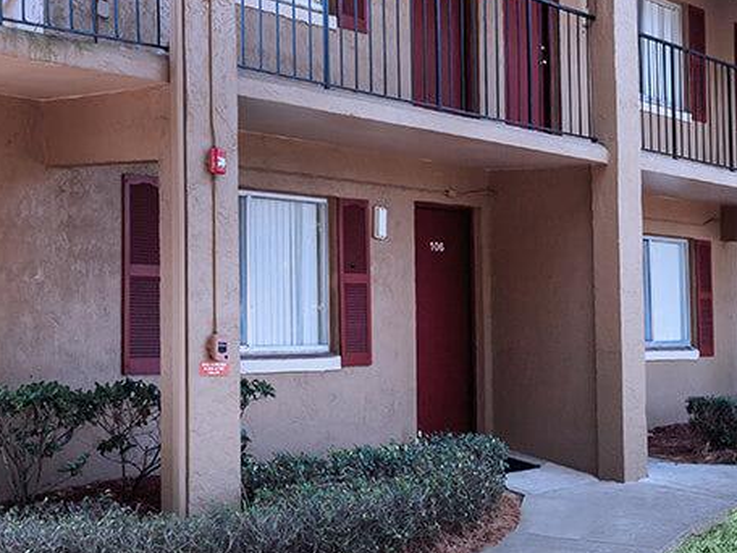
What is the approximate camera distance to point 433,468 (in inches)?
339

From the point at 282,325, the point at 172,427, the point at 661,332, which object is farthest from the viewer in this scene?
the point at 661,332

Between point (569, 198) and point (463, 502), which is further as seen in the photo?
point (569, 198)

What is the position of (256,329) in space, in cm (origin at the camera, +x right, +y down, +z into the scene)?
(-92, 43, 1037)

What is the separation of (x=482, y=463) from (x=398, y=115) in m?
2.66

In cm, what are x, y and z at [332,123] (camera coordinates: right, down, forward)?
(-27, -116, 940)

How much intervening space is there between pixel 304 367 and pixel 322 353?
29 cm

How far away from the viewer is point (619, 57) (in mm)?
11222

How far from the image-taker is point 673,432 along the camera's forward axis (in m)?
14.5

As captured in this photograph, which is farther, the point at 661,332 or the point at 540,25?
the point at 661,332

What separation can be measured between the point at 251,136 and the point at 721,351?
827 cm

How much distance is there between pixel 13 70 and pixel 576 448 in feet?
21.0

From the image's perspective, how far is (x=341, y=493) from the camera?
24.8 ft

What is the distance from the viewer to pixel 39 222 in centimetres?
897

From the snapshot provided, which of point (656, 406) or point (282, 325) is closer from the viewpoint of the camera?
point (282, 325)

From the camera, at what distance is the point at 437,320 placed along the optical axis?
12.2 m

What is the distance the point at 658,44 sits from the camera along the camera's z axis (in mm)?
13633

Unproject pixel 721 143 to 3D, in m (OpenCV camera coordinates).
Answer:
(4.57, -1.72, 15.59)

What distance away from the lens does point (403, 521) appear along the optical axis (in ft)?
24.9

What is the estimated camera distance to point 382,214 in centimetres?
1130

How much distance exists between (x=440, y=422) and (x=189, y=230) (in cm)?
527

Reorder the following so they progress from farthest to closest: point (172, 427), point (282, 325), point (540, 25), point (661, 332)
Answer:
point (661, 332)
point (540, 25)
point (282, 325)
point (172, 427)

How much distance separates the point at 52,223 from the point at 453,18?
461 centimetres
